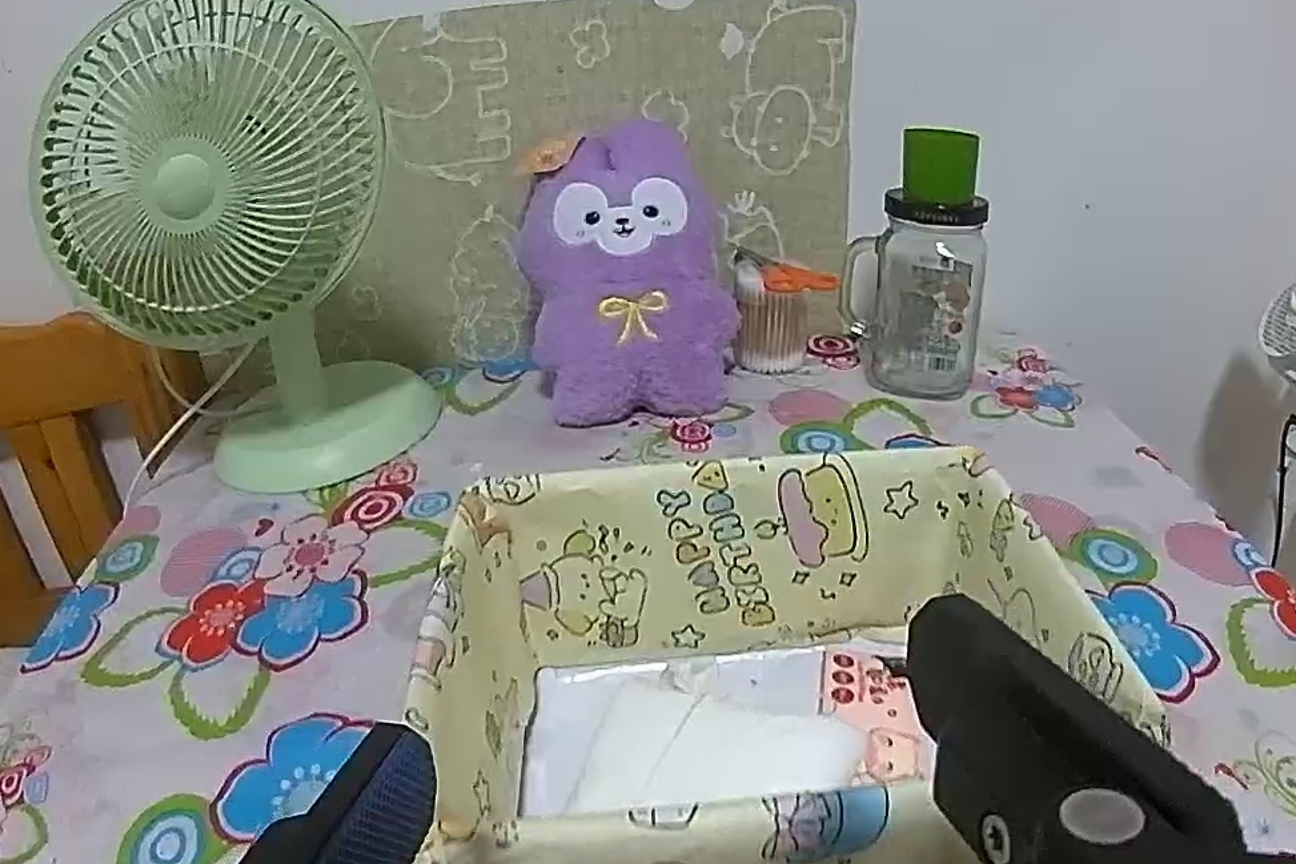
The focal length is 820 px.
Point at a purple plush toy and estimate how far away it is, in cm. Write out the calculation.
Location: (636, 329)
Edge pixels: (534, 287), (714, 259)
Apparent size = sqrt((714 - 534)^2 + (287 - 259)^2) = 182 px
Physical size ≈ 12.4 cm
Depth = focal length * physical size / apparent size = 820 * 12.4 / 182 = 55.9 cm
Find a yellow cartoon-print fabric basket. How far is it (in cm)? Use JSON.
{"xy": [709, 558], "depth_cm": 30.9}
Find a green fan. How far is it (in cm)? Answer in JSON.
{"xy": [205, 143], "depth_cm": 31.8}
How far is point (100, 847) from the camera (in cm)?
24.0
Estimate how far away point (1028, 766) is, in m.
0.078
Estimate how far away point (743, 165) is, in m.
0.605
